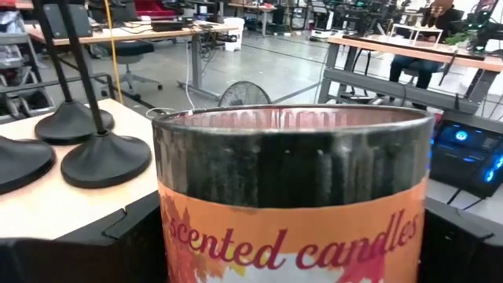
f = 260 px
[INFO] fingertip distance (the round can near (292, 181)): 6 centimetres
